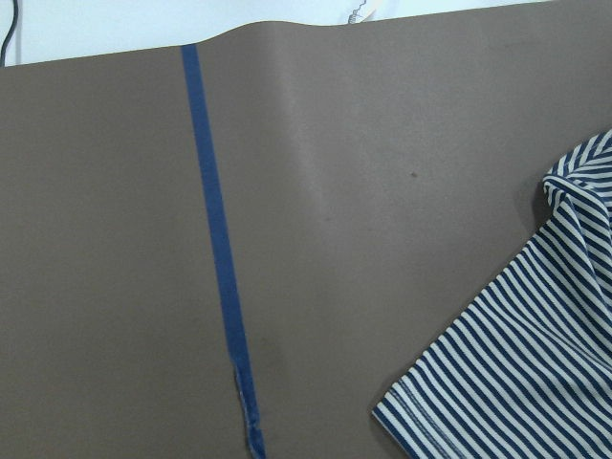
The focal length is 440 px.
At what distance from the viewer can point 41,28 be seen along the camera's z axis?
40.3 cm

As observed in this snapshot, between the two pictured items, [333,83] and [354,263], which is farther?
[333,83]

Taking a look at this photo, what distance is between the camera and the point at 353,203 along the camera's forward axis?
26.3 centimetres

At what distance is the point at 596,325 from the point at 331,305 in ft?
0.495

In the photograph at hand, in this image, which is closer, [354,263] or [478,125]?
[354,263]

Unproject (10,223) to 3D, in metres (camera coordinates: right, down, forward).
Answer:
(-0.163, -0.005, 0.243)

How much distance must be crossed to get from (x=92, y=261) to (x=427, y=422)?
196 millimetres

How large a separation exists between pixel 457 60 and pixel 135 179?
0.223 meters

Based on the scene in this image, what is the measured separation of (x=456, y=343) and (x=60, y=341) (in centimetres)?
20.8

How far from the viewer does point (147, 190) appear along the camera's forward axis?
0.255m

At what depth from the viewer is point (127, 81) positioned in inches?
10.83

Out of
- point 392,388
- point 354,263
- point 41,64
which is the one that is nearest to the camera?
point 392,388

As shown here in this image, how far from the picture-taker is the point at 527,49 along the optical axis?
308mm

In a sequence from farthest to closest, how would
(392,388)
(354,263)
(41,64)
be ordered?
(41,64)
(354,263)
(392,388)

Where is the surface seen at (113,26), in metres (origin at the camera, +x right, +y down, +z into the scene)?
(-0.178, -0.190, 0.409)

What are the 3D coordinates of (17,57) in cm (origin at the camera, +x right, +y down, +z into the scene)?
(-25.6, -15.4, 39.1)

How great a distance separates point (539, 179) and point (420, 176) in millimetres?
78

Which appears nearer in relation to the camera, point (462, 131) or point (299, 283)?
point (299, 283)

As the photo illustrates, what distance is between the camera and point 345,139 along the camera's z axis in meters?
0.275

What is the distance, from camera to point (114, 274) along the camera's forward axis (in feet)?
0.784

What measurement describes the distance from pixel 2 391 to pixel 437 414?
218mm

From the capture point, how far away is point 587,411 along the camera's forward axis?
9.34 inches

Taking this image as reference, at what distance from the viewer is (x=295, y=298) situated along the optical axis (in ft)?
0.797
